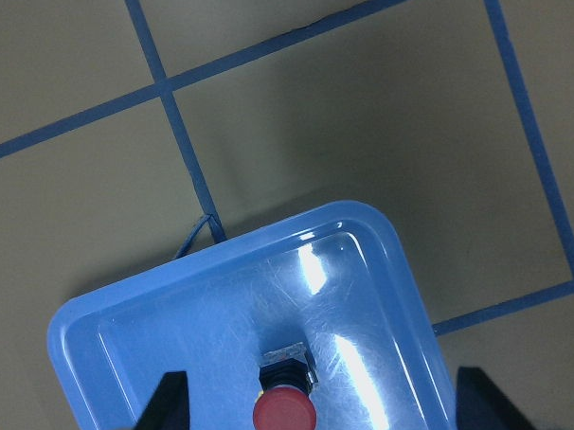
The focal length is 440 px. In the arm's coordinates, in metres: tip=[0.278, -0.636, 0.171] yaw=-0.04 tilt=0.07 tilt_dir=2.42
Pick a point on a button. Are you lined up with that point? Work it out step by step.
Button: pixel (285, 413)
Going straight down, the gripper lands at: (316, 284)
Gap right in the image ≈ -0.020 m
Gap up in the image ≈ -0.062 m
Image right, in the arm's axes = (cos(yaw), sin(yaw)) = (cos(-0.04), sin(-0.04)) = (0.999, -0.040)
Image up, in the arm's axes = (-sin(yaw), cos(yaw)) = (0.040, 0.999)
Move = gap right * image right + gap up * image up = -0.020 * (0.999, -0.040) + (-0.062) * (0.040, 0.999) = (-0.022, -0.061) m
New position = tip + move = (0.278, -0.636) + (-0.022, -0.061) = (0.256, -0.697) m
Distance to move = sqrt((-0.022)^2 + (-0.061)^2) = 0.065 m
Lined up (within 0.02 m)? 0.065 >= 0.02, so no
